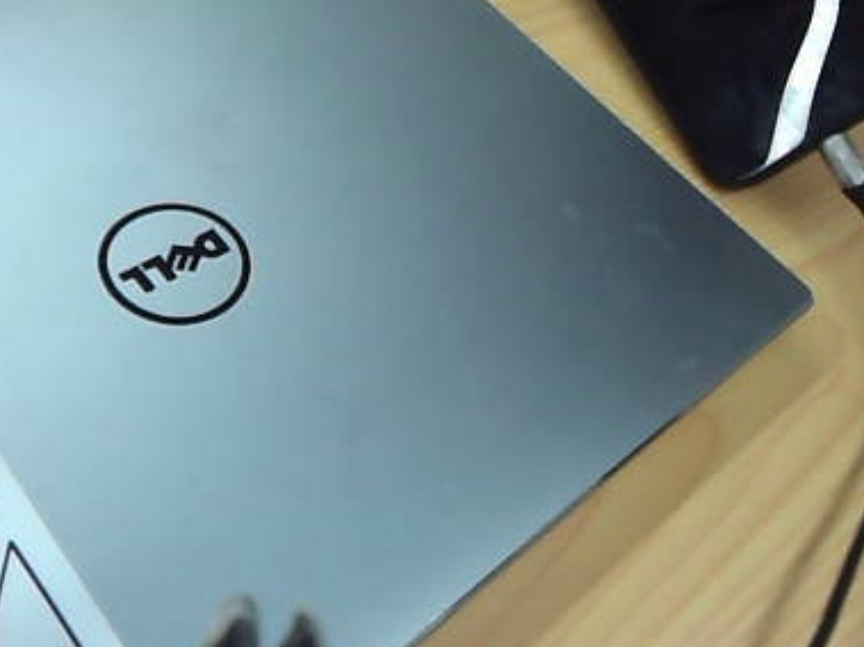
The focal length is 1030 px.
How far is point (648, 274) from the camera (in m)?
0.313
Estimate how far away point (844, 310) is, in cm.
34.6
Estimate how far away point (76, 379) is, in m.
0.251
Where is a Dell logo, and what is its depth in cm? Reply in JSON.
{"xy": [174, 260], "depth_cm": 27.9}
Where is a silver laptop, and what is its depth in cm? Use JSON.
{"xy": [295, 281], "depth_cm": 28.3}
